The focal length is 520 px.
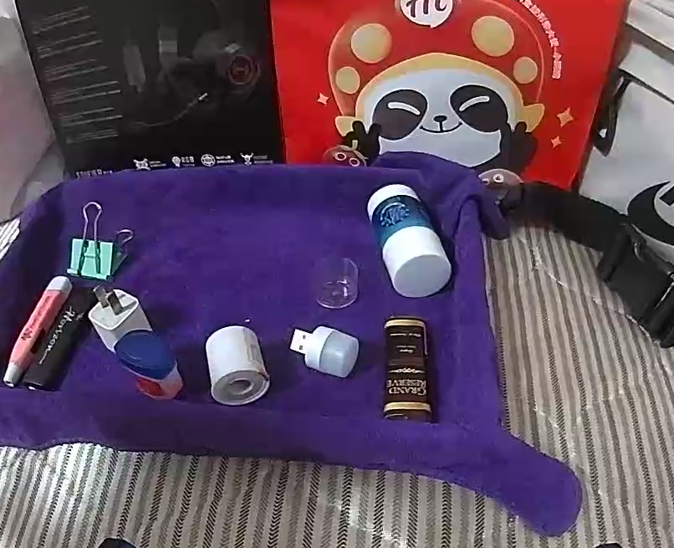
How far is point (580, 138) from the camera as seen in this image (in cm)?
34.8

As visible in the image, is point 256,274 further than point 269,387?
Yes

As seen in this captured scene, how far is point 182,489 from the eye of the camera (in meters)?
0.232

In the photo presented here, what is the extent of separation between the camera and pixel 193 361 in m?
0.286

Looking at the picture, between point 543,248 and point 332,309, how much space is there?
16.5 cm

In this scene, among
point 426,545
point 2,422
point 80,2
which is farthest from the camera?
point 80,2

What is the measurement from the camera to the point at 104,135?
0.410m

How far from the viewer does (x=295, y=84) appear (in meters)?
0.357

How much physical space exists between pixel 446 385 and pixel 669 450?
0.135 metres

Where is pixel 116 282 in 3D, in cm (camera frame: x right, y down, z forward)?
(-15.4, 0.0, 34.1)

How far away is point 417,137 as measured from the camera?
364 millimetres

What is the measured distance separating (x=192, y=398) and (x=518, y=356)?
7.35 inches

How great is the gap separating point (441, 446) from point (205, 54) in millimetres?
320

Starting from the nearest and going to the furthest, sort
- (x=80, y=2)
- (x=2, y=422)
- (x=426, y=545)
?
(x=426, y=545) < (x=2, y=422) < (x=80, y=2)

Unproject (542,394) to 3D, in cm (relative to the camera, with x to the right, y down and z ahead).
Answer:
(11.4, 6.3, 26.4)

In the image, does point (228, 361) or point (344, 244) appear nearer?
point (228, 361)

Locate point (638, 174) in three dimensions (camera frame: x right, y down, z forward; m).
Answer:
(0.212, -0.083, 0.323)

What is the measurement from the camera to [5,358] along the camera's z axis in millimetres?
294

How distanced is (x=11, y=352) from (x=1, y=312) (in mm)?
30

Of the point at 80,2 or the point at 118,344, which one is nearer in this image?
the point at 118,344

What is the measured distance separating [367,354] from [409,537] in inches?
4.16

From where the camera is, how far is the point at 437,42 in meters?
0.317

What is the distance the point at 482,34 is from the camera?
0.307 meters
